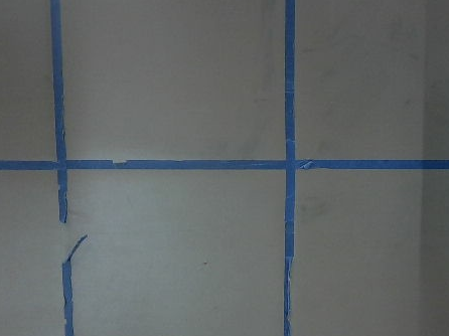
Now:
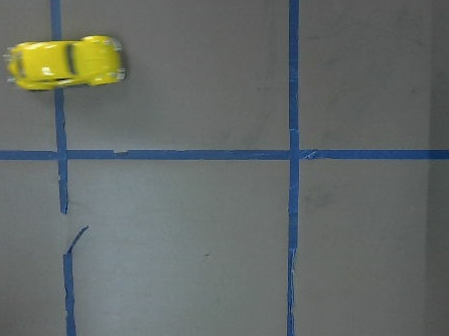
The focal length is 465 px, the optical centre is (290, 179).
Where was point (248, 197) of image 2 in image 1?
[245, 206]
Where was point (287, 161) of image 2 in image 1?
[283, 171]
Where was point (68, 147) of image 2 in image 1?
[68, 157]
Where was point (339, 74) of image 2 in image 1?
[335, 86]
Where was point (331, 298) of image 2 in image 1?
[327, 306]
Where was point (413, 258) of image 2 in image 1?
[407, 266]
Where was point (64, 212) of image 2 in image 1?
[64, 221]
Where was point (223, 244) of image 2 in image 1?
[221, 253]
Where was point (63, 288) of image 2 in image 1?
[62, 296]
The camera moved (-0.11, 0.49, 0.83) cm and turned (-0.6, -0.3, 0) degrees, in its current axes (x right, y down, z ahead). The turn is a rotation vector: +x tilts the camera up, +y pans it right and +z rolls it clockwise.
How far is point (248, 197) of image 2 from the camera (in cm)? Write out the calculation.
In image 1: (245, 206)
Lens distortion: small
Without the rotation = (245, 206) rotated by (0.6, 0.3, 0) degrees = (247, 201)
Parallax in y = 201 − 197 = 4 px, too small to triangulate
Depth by eye ≈ 50.1 cm
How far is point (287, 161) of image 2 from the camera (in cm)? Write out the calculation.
In image 1: (283, 171)
Lens distortion: small
Without the rotation = (283, 171) rotated by (0.6, 0.3, 0) degrees = (285, 166)
Parallax in y = 166 − 161 = 5 px, too small to triangulate
Depth by eye ≈ 49.6 cm
